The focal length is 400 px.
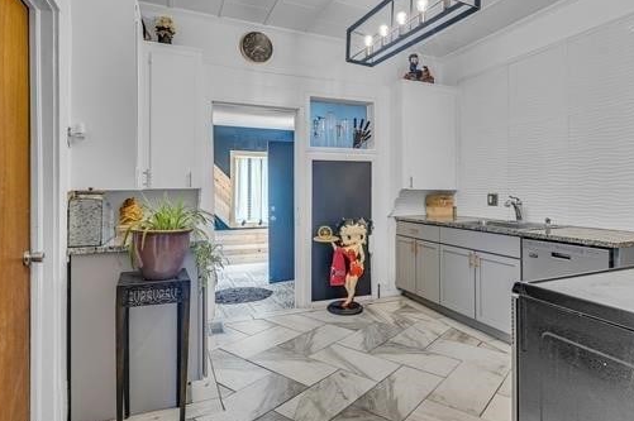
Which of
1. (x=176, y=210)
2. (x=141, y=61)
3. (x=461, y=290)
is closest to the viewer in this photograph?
(x=176, y=210)

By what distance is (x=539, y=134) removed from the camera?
3.51m

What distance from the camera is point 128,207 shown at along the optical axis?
2656mm

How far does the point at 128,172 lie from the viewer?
8.28 feet

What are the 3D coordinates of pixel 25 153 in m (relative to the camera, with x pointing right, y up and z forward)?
(-1.35, 0.27, 1.96)

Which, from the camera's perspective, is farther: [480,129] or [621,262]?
[480,129]

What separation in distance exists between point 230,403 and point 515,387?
173 cm

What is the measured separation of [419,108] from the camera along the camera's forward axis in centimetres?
427

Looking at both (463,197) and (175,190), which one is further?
(463,197)

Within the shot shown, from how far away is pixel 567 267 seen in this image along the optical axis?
8.75 ft

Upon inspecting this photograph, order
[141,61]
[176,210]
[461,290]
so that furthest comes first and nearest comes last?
1. [461,290]
2. [141,61]
3. [176,210]

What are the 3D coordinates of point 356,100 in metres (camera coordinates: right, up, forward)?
(0.44, 1.21, 4.31)

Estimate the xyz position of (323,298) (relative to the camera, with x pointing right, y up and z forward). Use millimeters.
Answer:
(80, -944, 4333)

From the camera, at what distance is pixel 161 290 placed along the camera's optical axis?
2127 millimetres

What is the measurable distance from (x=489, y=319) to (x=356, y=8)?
294cm

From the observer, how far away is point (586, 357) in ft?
3.37

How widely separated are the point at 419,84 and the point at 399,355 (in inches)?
111

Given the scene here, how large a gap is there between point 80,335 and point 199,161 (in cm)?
165

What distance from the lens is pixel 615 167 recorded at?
289 centimetres

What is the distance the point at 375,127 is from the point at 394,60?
0.81 metres

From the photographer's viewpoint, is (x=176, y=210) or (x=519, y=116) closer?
(x=176, y=210)

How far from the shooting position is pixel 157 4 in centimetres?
351

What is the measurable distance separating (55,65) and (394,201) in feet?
10.7
